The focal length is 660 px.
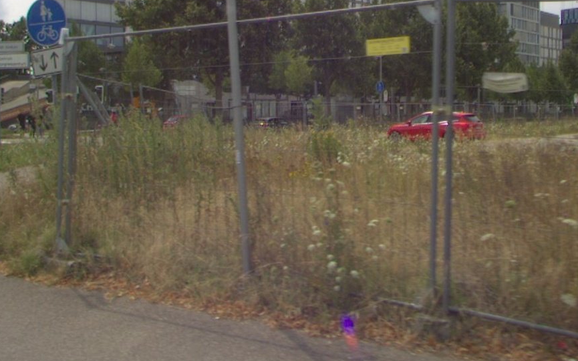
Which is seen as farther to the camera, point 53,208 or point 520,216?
point 53,208

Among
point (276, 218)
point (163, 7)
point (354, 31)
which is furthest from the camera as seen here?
point (354, 31)

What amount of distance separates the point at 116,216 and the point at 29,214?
0.83 m

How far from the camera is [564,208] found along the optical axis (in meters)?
3.90

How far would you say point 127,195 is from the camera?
22.5ft

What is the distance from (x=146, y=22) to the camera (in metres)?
34.2

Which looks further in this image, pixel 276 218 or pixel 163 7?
pixel 163 7

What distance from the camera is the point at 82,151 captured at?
25.0 ft

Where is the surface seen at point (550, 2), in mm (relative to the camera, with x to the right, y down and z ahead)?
(1417, -926, 3474)

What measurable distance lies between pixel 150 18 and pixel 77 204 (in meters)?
29.7

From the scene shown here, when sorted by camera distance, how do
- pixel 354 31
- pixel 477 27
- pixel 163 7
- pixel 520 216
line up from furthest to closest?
1. pixel 477 27
2. pixel 354 31
3. pixel 163 7
4. pixel 520 216

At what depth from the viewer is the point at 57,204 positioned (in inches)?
232

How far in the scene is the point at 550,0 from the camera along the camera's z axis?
11.4 ft

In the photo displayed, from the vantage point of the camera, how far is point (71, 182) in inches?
274

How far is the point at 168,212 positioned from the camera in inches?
268

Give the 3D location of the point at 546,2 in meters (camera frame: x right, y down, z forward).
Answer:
(1.39, -0.93, 3.48)

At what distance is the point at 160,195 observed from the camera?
671 cm

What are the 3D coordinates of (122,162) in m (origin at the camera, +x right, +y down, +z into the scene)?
(-1.71, -0.18, 6.78)

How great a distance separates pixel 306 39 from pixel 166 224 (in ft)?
130

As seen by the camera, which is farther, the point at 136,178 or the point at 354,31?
the point at 354,31

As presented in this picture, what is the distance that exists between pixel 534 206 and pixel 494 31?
56.6 m

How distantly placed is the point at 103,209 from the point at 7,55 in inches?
1072

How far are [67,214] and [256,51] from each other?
29.3 meters
